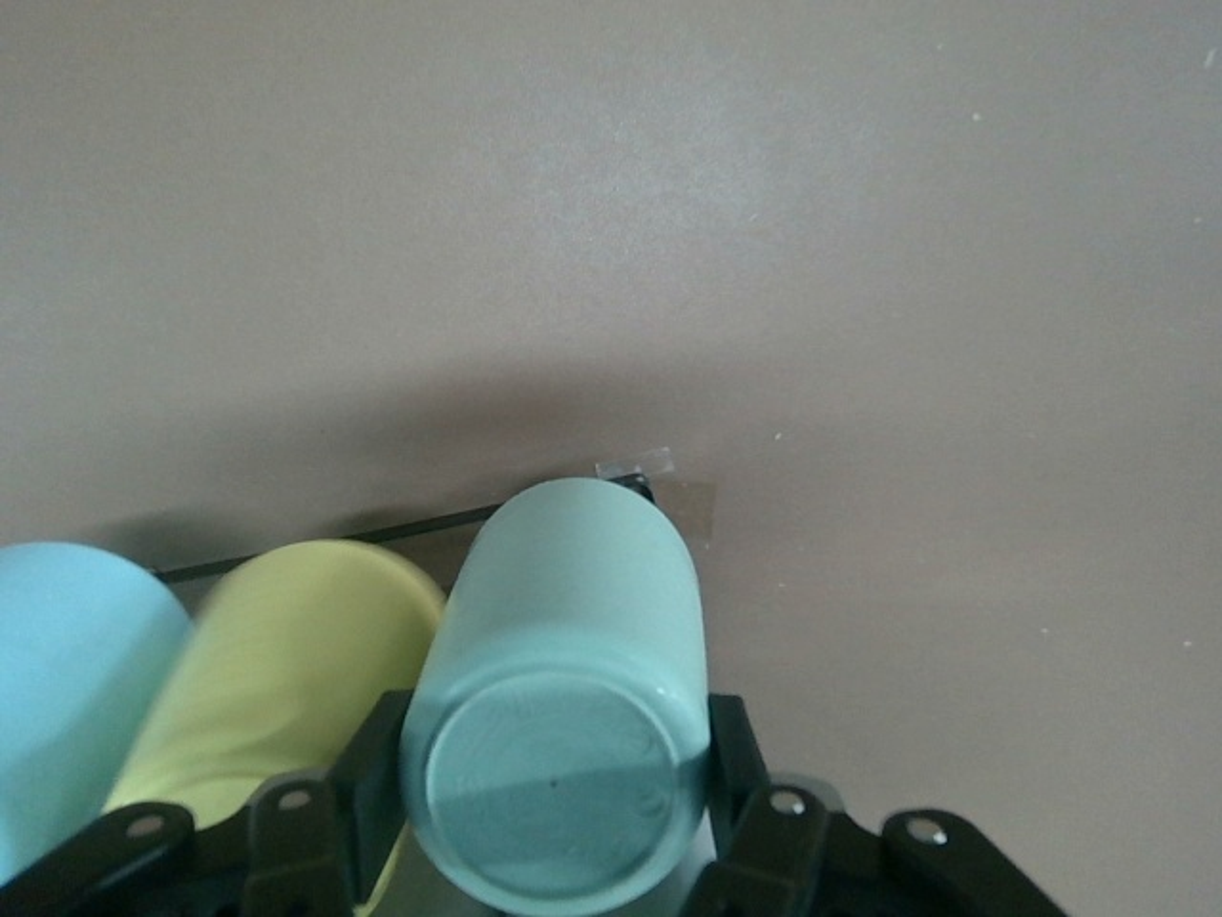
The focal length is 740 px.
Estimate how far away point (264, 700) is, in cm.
16.3
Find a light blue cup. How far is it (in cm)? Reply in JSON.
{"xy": [558, 721], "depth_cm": 12.7}
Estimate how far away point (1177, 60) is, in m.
0.27
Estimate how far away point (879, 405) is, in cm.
29.3
